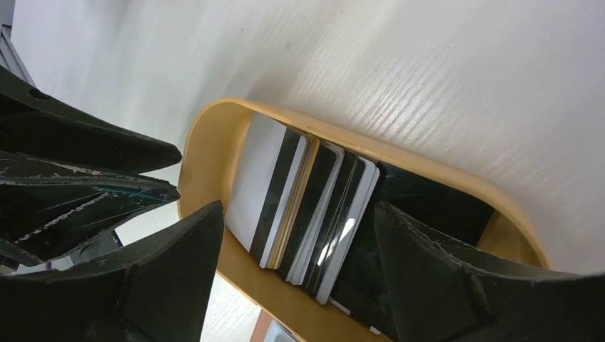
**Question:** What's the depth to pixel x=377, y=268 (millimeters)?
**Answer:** 155

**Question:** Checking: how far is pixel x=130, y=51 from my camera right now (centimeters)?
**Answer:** 29.6

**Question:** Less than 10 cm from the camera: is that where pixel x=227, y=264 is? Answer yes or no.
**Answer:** No.

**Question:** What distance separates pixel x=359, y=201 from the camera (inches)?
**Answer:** 6.1

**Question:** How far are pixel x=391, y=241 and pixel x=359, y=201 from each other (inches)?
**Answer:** 1.4

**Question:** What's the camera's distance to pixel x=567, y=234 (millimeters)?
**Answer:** 124

